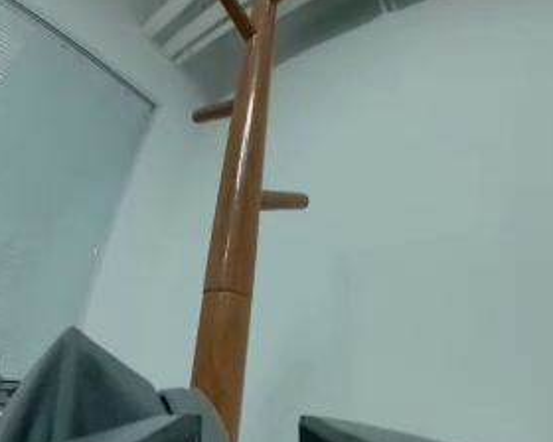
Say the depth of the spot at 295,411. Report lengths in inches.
Depth: 24.6 in.
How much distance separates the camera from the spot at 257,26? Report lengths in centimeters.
Maybe 36.7 cm.
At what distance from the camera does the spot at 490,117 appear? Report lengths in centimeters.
Roughly 68.7 cm.
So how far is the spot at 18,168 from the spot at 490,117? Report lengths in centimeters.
~141.4 cm
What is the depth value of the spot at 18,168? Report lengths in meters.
It's 0.826 m away.
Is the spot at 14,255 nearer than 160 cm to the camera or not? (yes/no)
yes
